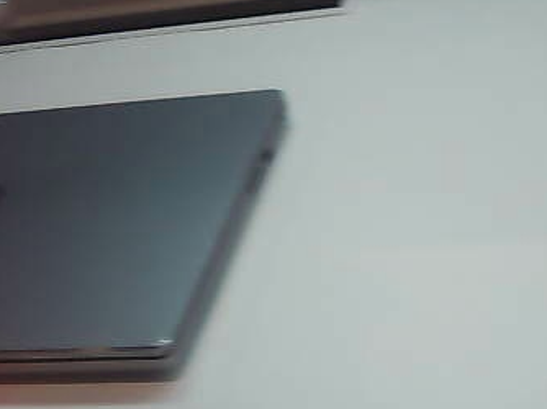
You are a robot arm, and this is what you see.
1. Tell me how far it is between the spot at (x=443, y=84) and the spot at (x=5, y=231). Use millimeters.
~274 millimeters
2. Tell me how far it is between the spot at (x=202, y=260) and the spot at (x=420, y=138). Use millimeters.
~158 millimeters
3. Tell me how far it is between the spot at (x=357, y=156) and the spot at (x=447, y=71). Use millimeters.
~113 millimeters
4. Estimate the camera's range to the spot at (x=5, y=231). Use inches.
~16.0 inches
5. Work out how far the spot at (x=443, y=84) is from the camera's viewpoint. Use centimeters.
~48.0 centimeters
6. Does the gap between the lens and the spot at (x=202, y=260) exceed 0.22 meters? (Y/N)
Y
